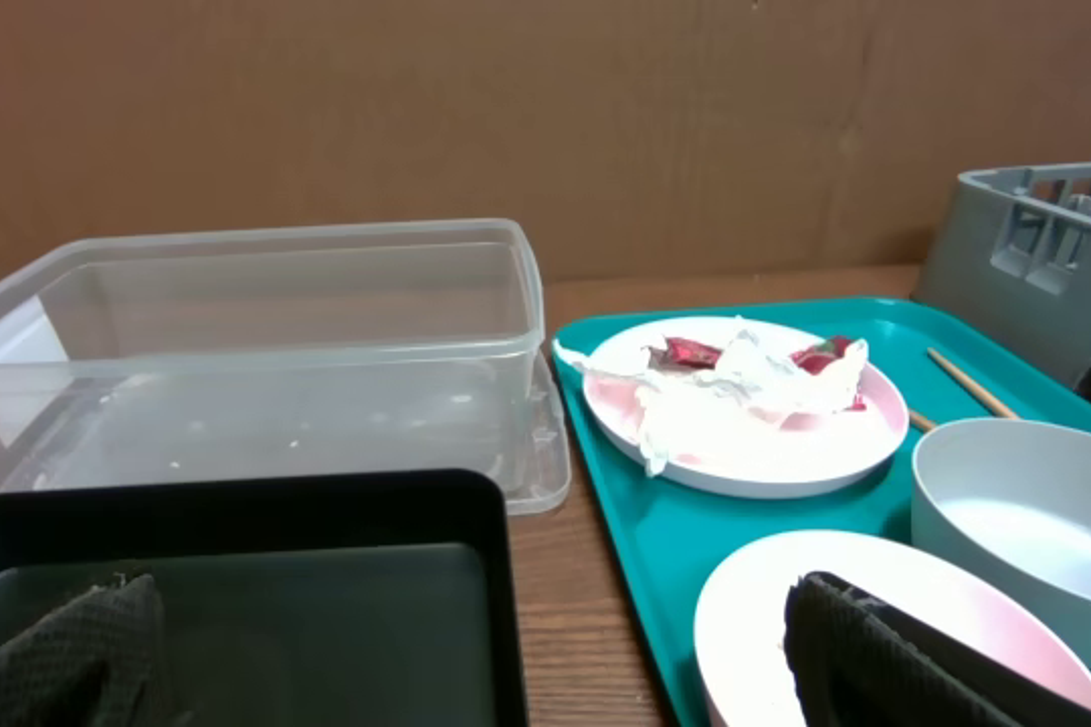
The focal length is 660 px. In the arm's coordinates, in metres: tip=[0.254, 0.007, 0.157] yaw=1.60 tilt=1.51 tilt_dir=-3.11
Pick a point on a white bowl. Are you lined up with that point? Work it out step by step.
White bowl: at (1015, 511)
Going straight down, the gripper lands: below the image
Gap right in the image ≈ 0.257 m
Gap up in the image ≈ 0.175 m
Image right, in the arm's axes = (cos(yaw), sin(yaw)) = (cos(1.60), sin(1.60)) = (-0.029, 1.000)
Image up, in the arm's axes = (-sin(yaw), cos(yaw)) = (-1.000, -0.029)
Move = gap right * image right + gap up * image up = 0.257 * (-0.029, 1.000) + 0.175 * (-1.000, -0.029) = (-0.182, 0.252) m
Goal = tip + move = (0.254, 0.007) + (-0.182, 0.252) = (0.072, 0.259) m
Distance to move = sqrt((-0.182)^2 + 0.252^2) = 0.311 m
Lined up (within 0.02 m)? 0.311 >= 0.02, so no
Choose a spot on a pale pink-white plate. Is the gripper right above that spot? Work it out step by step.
Pale pink-white plate: at (823, 453)
Going straight down, the gripper lands: below the image
Gap right in the image ≈ 0.191 m
Gap up in the image ≈ 0.232 m
Image right, in the arm's axes = (cos(yaw), sin(yaw)) = (cos(1.60), sin(1.60)) = (-0.029, 1.000)
Image up, in the arm's axes = (-sin(yaw), cos(yaw)) = (-1.000, -0.029)
Move = gap right * image right + gap up * image up = 0.191 * (-0.029, 1.000) + 0.232 * (-1.000, -0.029) = (-0.238, 0.184) m
Goal = tip + move = (0.254, 0.007) + (-0.238, 0.184) = (0.016, 0.191) m
Distance to move = sqrt((-0.238)^2 + 0.184^2) = 0.301 m
Lined up (within 0.02 m)? 0.301 >= 0.02, so no
